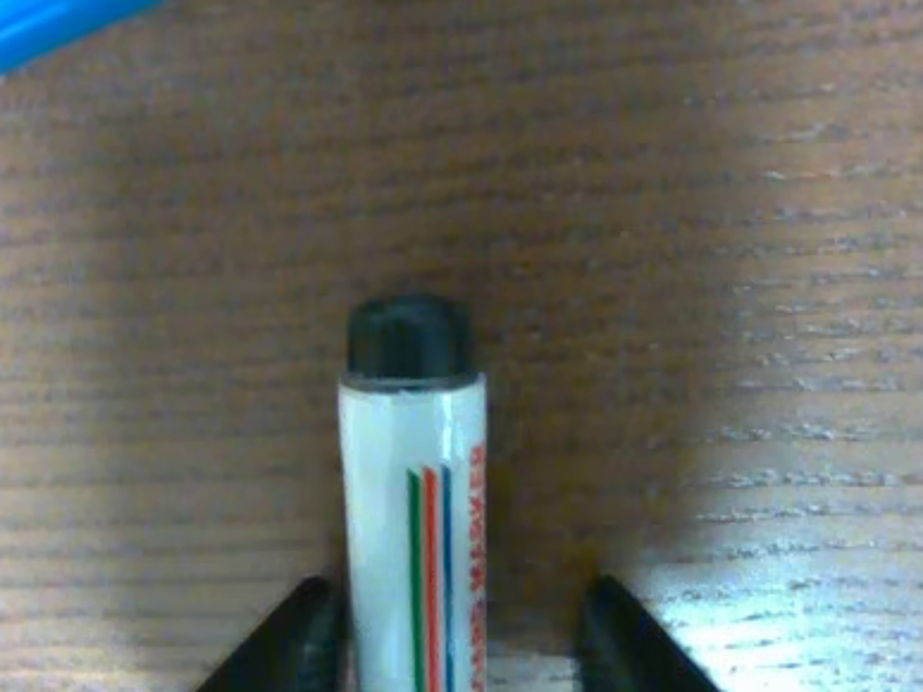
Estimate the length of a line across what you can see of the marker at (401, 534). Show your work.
Actual size ~ 1.4 cm
Edges: (349, 534), (482, 534)
Size in the image = 482 - 349 = 133 px
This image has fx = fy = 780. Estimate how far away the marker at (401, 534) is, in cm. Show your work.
Distance = focal length * actual size / size in the image = 780 * 1.4 / 133 = 8.2 cm
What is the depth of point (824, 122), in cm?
8.7
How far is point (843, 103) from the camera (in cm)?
8.7
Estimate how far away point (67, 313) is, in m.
0.10
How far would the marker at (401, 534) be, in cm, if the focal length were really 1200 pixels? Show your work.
Distance = focal length * actual size / size in the image = 1200 * 1.4 / 133 = 12.6 cm
